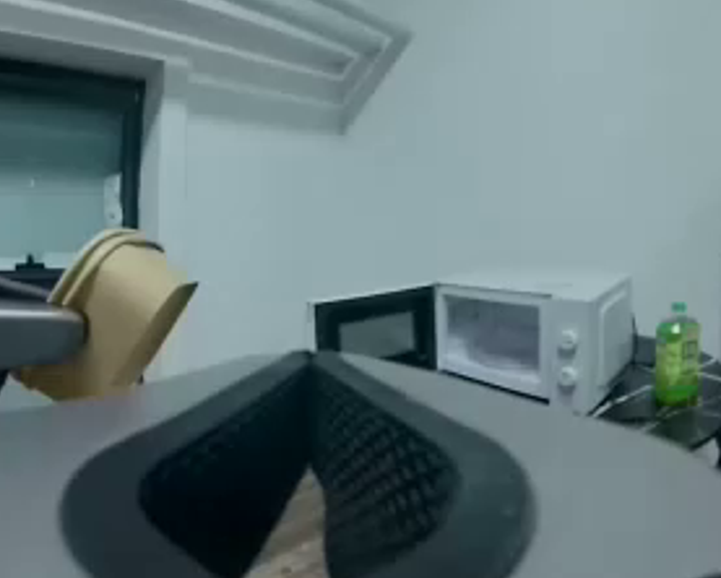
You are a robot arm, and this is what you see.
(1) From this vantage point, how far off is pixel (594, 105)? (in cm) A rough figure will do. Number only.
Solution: 120
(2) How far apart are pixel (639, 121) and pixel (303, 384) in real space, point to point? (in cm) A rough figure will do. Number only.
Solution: 149
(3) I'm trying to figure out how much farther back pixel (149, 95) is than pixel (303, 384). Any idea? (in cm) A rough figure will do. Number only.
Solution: 125
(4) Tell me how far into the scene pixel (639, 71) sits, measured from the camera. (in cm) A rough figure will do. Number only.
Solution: 106
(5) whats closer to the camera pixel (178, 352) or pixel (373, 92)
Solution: pixel (178, 352)
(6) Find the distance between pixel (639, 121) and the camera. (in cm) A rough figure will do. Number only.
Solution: 111
